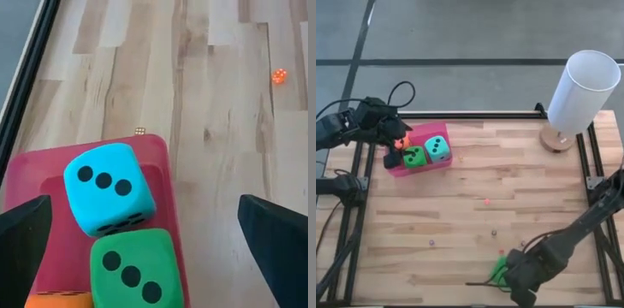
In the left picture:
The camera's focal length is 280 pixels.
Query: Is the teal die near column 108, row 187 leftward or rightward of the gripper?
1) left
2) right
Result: 1) left
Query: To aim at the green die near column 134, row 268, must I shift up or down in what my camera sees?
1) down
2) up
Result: 1) down
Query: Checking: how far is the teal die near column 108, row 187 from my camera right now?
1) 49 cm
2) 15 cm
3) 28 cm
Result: 3) 28 cm
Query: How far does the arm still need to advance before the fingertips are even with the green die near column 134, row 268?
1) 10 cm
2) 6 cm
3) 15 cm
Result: 1) 10 cm
